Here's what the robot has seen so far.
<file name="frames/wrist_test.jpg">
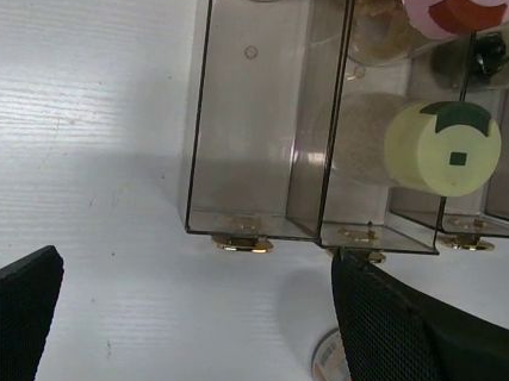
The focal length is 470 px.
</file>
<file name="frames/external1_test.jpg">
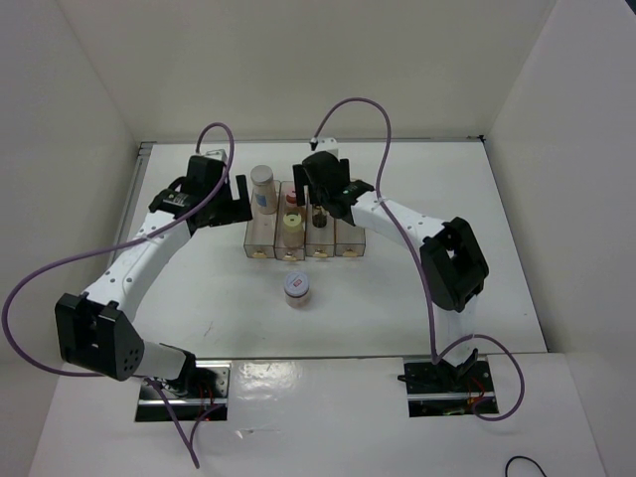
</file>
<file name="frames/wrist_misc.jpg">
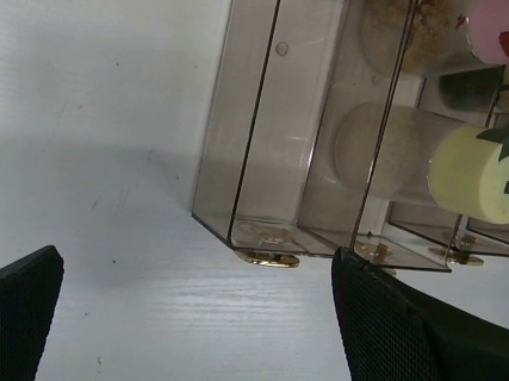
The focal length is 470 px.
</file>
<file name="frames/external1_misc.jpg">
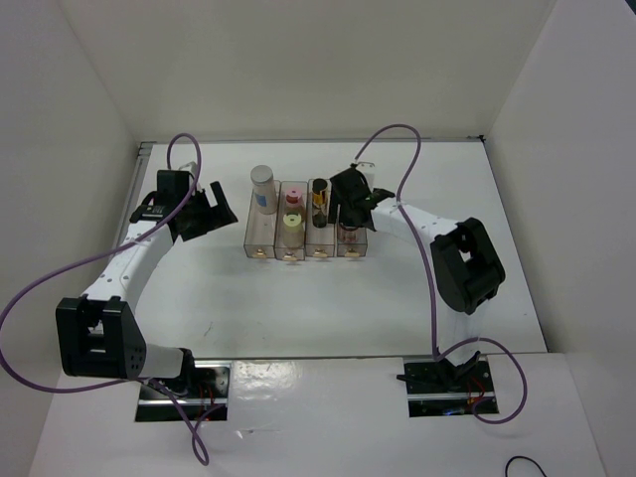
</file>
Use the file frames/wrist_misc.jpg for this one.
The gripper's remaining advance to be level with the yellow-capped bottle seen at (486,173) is seven centimetres.
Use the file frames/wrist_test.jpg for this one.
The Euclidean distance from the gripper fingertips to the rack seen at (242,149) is eighteen centimetres.
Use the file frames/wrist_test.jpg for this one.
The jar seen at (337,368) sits twenty-two centimetres from the gripper's fingertips.
